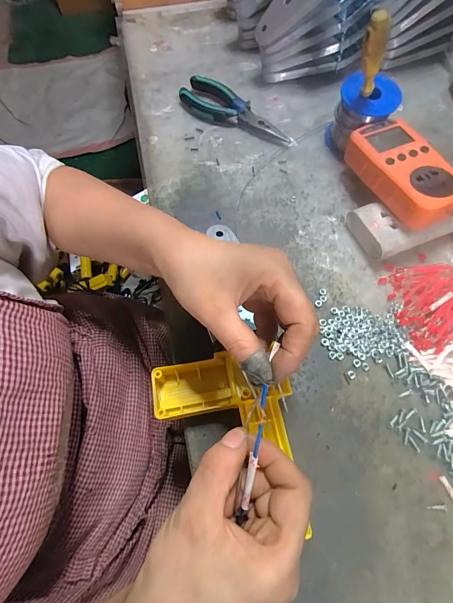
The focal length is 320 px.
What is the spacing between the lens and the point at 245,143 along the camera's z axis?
0.40 metres

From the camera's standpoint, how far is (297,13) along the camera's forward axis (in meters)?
0.36

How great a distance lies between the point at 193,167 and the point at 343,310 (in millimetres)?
246

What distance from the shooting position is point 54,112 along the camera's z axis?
1479mm

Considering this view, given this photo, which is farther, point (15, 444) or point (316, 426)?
point (316, 426)

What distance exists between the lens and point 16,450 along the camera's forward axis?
0.725ft

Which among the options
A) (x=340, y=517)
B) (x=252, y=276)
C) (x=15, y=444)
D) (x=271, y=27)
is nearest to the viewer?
(x=252, y=276)

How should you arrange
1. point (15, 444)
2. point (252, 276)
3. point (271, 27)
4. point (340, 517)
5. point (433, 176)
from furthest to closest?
point (271, 27) → point (433, 176) → point (340, 517) → point (15, 444) → point (252, 276)

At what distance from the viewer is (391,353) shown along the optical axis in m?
0.30

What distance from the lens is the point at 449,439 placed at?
278 mm

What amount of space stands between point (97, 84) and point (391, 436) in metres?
1.94

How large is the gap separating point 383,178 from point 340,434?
0.25m

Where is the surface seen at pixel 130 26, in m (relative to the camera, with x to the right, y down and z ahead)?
(-0.145, -0.418, 0.474)

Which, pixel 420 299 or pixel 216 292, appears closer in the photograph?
pixel 216 292

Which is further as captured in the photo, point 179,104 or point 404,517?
point 179,104

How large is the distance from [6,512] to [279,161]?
0.42 metres

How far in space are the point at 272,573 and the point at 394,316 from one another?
24.9 centimetres

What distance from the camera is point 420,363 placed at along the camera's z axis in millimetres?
301

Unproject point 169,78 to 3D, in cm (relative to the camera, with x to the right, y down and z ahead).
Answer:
(-7.9, -31.3, 44.0)

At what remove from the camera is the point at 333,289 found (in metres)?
0.33

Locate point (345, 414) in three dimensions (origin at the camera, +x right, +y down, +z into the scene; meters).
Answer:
(0.109, 0.102, 0.289)

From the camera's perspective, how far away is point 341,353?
306mm

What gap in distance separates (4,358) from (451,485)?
0.36m
